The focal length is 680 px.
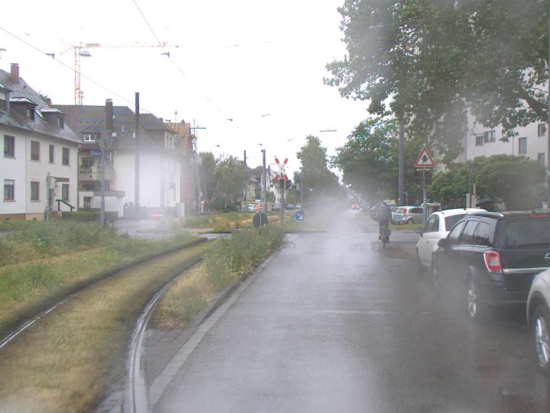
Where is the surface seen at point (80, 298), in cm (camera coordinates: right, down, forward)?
(-306, 138, 1098)

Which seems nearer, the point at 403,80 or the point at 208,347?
the point at 208,347

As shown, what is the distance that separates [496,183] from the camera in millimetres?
47250

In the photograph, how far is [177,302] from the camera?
406 inches

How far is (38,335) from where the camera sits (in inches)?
307

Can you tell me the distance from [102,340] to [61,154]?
165ft

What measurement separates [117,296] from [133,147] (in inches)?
2451

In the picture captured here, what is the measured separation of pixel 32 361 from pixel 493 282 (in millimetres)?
5554

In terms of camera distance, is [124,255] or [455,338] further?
[124,255]

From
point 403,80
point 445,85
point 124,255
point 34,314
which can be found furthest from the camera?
point 403,80

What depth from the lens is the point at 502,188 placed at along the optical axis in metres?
46.6

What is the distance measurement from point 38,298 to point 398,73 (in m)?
21.1

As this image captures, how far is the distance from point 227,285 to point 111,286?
81.8 inches

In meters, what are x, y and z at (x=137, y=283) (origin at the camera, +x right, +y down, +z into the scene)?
(-2.54, 1.36, 12.81)

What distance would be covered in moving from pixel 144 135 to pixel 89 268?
2350 inches

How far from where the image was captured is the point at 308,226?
38.8 metres

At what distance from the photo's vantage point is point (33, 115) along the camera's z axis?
51.5 meters

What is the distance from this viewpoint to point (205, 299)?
392 inches

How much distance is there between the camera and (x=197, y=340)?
25.5ft

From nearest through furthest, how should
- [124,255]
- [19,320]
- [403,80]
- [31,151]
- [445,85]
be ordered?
1. [19,320]
2. [124,255]
3. [445,85]
4. [403,80]
5. [31,151]

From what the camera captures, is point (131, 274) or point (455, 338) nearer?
point (455, 338)

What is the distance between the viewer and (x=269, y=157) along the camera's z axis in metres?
39.5

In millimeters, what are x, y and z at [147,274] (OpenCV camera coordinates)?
(-2659, 1350, 14455)
